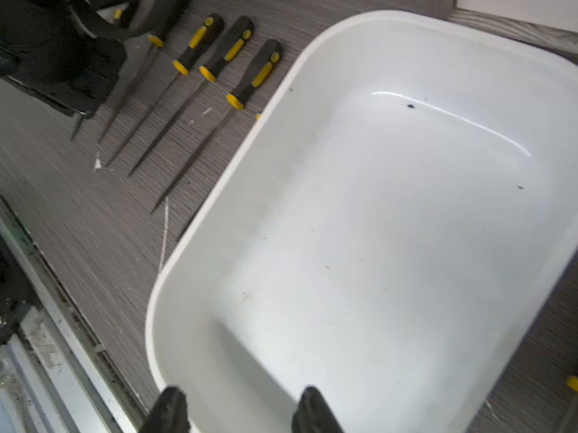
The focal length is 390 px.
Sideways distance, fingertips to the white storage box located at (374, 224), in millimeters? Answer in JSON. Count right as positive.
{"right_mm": 80}
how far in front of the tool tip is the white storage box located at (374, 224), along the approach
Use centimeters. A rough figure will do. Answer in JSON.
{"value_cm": 15}
